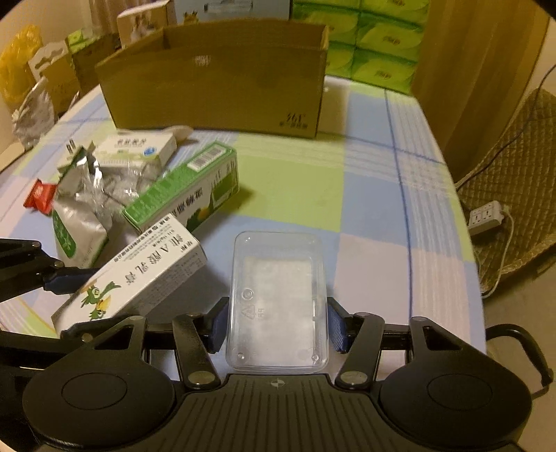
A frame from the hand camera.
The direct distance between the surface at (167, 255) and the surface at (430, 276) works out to 241 millimetres.
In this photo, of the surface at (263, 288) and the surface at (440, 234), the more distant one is the surface at (440, 234).
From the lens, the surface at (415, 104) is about 430 millimetres away.
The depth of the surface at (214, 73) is 263 millimetres.
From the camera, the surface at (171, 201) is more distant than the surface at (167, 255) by 46 millimetres.
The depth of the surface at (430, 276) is 232 millimetres.
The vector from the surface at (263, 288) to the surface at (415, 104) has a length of 517 millimetres.
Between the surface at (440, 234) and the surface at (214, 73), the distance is 332 millimetres.
